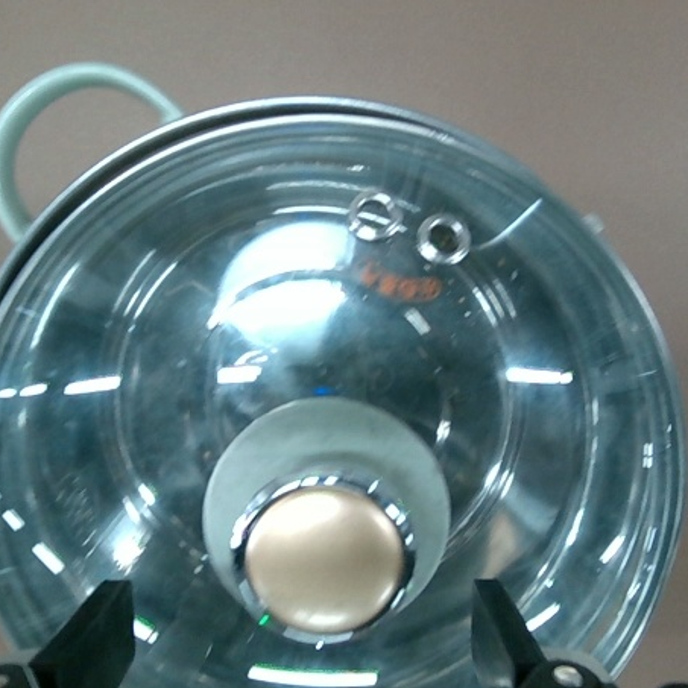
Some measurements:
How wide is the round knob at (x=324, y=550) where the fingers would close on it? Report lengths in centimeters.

Around 3.8 cm.

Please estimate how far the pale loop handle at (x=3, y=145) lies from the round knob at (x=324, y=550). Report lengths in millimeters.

Around 167 mm.

